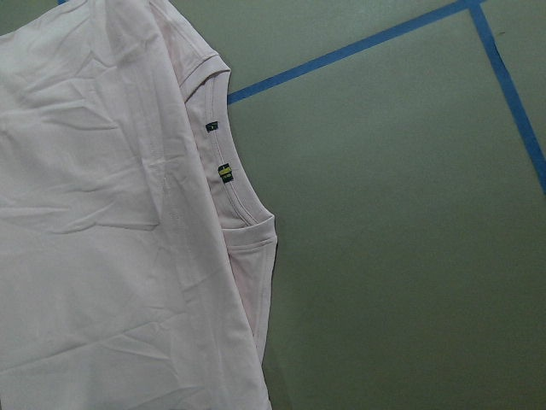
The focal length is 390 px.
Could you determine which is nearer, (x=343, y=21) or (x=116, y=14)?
(x=343, y=21)

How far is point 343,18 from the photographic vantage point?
1.213 feet

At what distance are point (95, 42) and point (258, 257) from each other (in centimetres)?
30.4

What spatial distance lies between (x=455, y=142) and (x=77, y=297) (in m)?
0.395

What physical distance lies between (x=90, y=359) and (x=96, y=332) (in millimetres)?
27

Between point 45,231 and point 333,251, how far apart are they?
0.312 meters

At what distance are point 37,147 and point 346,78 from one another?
1.143 ft

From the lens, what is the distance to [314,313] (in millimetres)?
347

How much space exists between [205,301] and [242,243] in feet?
0.218

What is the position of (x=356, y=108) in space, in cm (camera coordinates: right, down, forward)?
(7.4, -8.6, 35.8)

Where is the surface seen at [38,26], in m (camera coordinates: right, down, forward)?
(-0.279, -0.211, 0.466)

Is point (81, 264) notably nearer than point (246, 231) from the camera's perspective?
No

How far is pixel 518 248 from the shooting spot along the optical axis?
0.312 meters

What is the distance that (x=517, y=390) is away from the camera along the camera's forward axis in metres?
0.301

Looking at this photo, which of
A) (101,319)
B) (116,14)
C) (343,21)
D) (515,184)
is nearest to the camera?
(515,184)

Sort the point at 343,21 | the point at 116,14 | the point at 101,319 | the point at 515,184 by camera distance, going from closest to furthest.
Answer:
the point at 515,184 → the point at 343,21 → the point at 101,319 → the point at 116,14

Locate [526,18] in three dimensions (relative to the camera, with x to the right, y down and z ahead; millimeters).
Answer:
(212, -155, 328)

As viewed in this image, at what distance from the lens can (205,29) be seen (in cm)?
40.8

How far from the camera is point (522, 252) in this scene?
1.020 ft

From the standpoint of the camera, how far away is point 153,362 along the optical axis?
0.380 meters

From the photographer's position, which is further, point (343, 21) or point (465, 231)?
point (343, 21)

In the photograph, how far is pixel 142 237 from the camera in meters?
0.399

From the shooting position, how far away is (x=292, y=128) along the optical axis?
1.218ft
